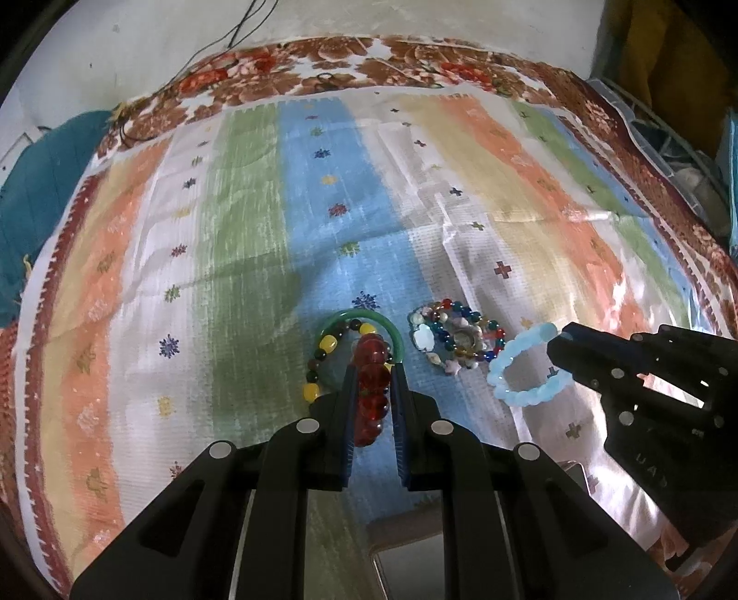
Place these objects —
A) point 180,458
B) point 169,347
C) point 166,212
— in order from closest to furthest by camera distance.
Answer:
point 180,458, point 169,347, point 166,212

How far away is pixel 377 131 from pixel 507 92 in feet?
1.585

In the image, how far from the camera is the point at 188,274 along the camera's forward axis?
244mm

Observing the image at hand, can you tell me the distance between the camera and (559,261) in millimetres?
275

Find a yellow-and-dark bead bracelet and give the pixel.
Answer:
(323, 351)

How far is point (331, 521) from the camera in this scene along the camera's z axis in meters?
0.156

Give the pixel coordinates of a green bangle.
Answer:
[392,330]

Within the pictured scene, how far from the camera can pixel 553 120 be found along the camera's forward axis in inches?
19.85

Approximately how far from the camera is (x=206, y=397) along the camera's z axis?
0.627 ft

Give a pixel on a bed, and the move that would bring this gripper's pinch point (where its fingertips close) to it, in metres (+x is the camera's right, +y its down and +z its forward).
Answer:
(258, 240), offset (-0.117, -0.100, 0.138)

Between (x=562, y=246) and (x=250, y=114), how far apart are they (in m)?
0.545

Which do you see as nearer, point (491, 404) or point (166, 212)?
point (491, 404)

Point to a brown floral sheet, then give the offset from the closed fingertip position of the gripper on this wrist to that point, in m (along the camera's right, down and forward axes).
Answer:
(415, 65), offset (0.104, -0.627, 0.381)

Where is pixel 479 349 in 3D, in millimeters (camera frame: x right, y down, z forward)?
(87, 36, 220)

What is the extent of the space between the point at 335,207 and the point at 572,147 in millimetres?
577

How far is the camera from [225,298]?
0.777ft

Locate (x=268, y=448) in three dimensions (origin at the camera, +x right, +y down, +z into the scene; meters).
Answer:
(-0.029, 0.040, 0.067)

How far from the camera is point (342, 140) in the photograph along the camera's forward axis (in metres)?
0.354

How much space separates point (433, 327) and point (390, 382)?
0.125m

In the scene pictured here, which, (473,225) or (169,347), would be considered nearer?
(169,347)

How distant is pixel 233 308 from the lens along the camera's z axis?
0.765 feet
